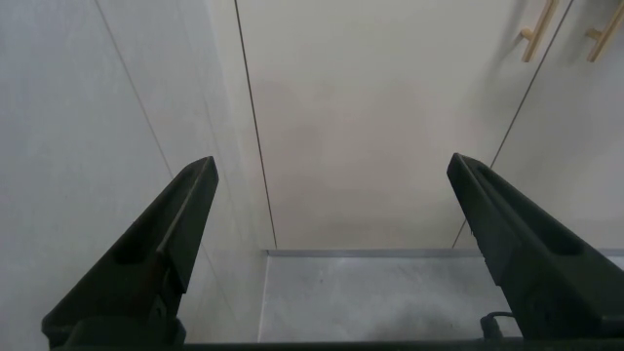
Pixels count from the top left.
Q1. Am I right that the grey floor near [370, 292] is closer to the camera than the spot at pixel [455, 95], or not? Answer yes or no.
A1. No

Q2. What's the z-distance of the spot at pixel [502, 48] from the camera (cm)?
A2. 39.3 centimeters, roughly.

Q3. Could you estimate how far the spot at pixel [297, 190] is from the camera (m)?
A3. About 0.551 meters.

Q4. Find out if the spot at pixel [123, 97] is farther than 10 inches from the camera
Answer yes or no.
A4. No

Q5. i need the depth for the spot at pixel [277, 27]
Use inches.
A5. Close to 14.6 inches.

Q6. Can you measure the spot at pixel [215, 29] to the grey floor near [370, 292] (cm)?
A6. About 63.4 centimeters, straight-line.

